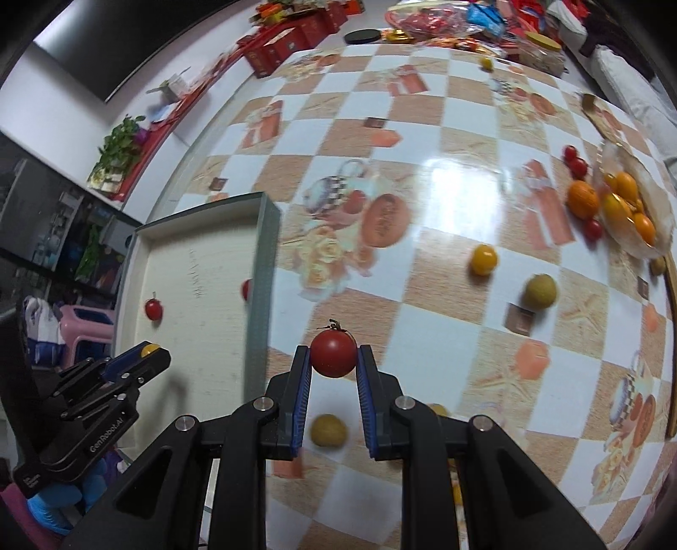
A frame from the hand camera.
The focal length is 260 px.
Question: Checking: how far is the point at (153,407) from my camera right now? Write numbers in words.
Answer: Twenty-two centimetres.

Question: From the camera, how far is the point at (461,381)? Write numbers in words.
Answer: Sixteen centimetres.

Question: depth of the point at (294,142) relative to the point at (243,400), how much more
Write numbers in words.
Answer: Eleven centimetres.

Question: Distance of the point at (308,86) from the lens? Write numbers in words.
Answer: Thirty-one centimetres.

